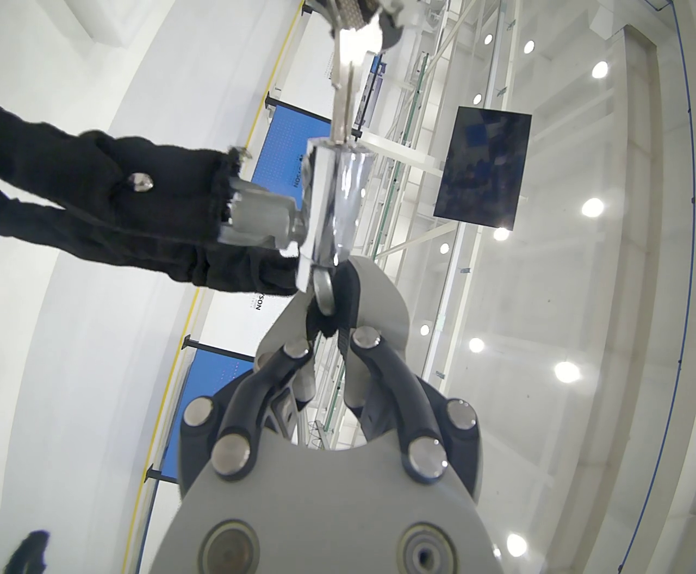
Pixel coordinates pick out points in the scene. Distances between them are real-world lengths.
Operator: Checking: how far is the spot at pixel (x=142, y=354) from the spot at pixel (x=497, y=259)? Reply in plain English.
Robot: The spot at pixel (x=497, y=259) lies at a distance from the spot at pixel (x=142, y=354) of about 4.29 m.
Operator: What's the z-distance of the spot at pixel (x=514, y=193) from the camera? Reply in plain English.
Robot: The scene depth at the spot at pixel (x=514, y=193) is 2.71 m.
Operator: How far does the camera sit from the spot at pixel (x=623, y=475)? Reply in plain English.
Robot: Relative to the camera, the spot at pixel (x=623, y=475) sits at a depth of 2.90 m.
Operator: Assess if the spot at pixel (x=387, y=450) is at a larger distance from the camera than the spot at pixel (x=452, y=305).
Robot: no
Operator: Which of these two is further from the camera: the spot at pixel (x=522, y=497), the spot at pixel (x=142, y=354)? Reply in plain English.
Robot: Measured from the camera, the farther of the spot at pixel (x=522, y=497) and the spot at pixel (x=142, y=354) is the spot at pixel (x=522, y=497).
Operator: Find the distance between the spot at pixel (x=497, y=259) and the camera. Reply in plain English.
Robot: From where the picture was taken, the spot at pixel (x=497, y=259) is about 3.85 m away.
